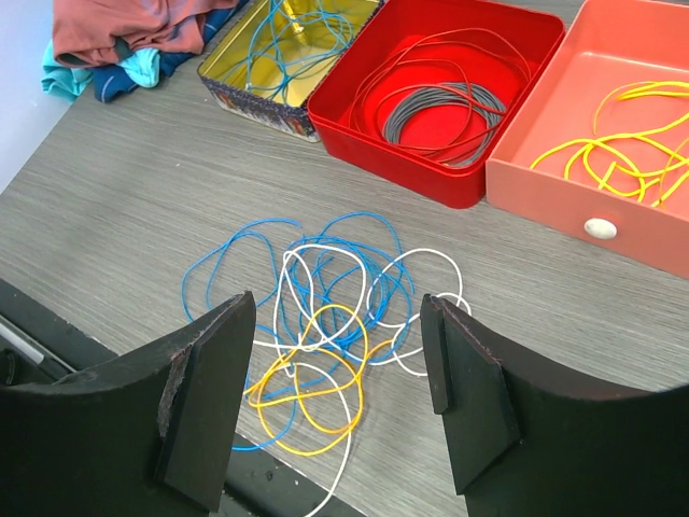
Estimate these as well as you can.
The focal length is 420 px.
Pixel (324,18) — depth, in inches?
About 20.7 inches.
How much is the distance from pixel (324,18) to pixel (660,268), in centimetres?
About 45.9 centimetres.
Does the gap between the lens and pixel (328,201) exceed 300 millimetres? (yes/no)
Yes.
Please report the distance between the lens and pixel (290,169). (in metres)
About 0.457 metres.
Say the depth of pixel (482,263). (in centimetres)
About 35.6 centimetres.
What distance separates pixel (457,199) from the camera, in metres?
About 0.371 metres.
